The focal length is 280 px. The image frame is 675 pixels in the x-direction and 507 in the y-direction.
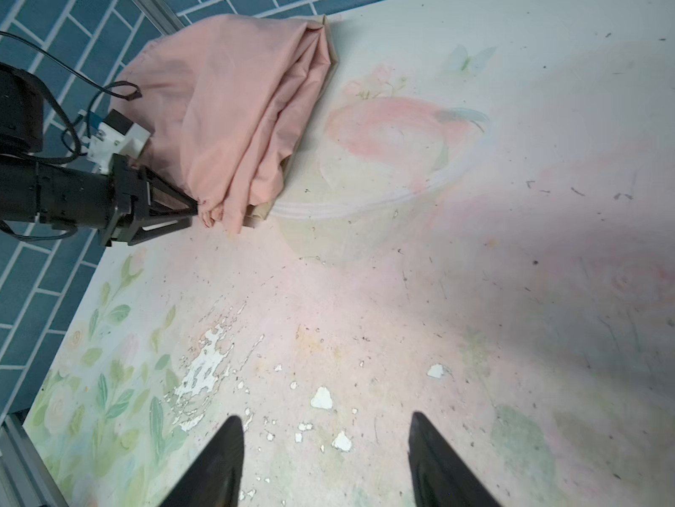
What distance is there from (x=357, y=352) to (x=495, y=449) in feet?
0.37

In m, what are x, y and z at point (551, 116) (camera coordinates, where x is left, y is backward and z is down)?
(-0.179, -0.257, -0.108)

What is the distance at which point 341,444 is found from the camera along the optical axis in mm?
232

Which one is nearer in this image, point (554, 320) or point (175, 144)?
point (554, 320)

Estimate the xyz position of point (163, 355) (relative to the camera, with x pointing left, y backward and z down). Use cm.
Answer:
(22.0, -34.4, 12.1)

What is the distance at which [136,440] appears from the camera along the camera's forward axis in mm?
317

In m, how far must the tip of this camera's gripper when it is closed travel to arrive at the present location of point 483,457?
0.17

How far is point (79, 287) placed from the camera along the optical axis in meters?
0.50

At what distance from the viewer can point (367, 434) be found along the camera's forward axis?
0.745ft

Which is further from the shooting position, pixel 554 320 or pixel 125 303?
pixel 125 303

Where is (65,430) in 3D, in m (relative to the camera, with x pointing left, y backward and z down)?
(0.387, -0.373, 0.235)

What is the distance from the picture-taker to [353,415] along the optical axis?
236 millimetres

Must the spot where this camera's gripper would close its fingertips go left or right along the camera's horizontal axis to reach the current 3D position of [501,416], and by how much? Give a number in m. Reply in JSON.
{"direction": "right", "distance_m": 0.119}

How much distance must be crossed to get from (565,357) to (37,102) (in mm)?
464

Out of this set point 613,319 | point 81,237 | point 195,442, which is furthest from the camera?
point 81,237

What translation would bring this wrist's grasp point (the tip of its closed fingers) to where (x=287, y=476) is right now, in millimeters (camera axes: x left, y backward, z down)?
(37, -147, 127)

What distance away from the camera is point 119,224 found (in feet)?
0.96

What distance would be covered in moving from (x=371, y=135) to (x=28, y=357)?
2.147 feet

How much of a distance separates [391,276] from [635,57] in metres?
0.25

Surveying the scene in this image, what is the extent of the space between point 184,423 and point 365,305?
235mm

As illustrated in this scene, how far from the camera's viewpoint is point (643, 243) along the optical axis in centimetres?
20.4

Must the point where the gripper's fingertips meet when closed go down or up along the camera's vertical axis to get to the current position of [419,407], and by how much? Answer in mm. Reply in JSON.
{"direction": "down", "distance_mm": 57}

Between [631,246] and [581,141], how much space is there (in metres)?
0.09

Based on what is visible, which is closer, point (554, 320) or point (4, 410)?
point (554, 320)

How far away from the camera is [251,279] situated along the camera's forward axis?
0.33 metres

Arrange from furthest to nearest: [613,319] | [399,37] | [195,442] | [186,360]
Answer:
[399,37] > [186,360] > [195,442] > [613,319]

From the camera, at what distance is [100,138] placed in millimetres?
287
